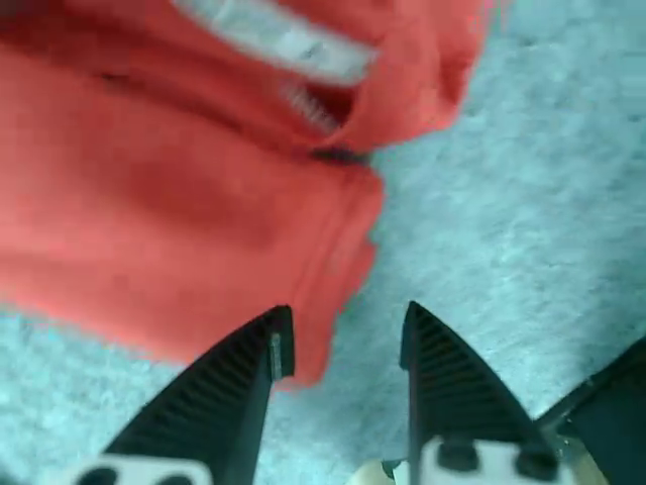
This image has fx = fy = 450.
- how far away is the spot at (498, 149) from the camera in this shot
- Maybe 0.158m.
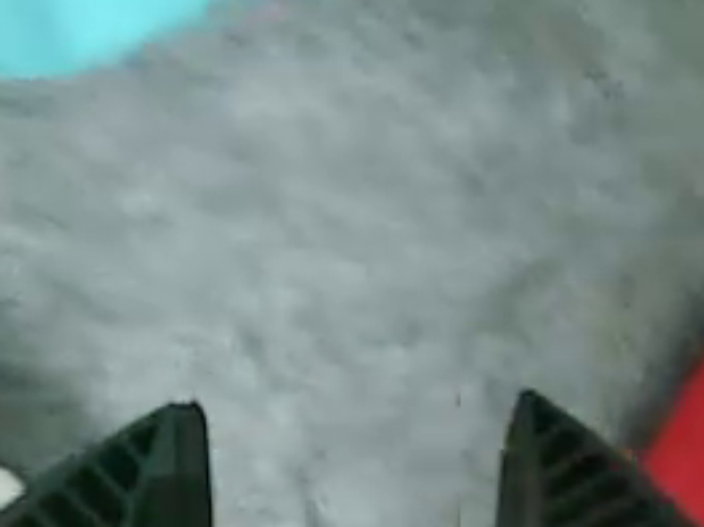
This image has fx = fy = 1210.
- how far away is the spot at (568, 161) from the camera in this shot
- Maybe 0.208m.
